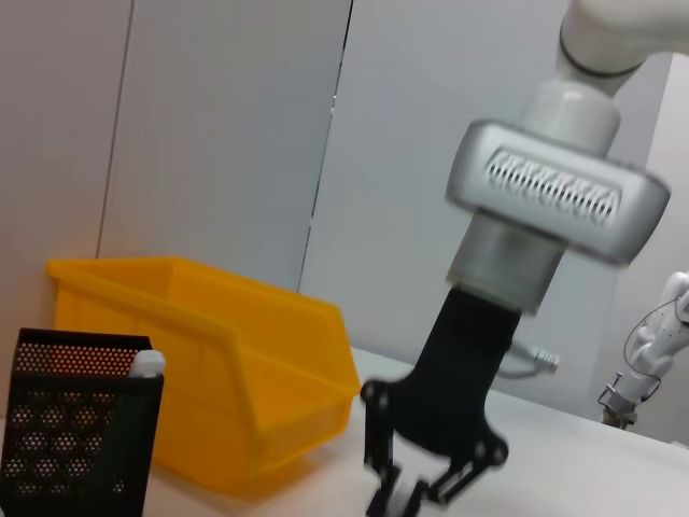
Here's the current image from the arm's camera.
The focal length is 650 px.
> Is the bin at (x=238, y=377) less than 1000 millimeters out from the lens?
yes
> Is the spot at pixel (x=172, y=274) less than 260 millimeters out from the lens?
no
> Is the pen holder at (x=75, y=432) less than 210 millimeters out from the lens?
no
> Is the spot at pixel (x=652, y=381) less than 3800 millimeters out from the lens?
yes
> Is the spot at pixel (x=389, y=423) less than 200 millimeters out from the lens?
no
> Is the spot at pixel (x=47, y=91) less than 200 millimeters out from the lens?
no
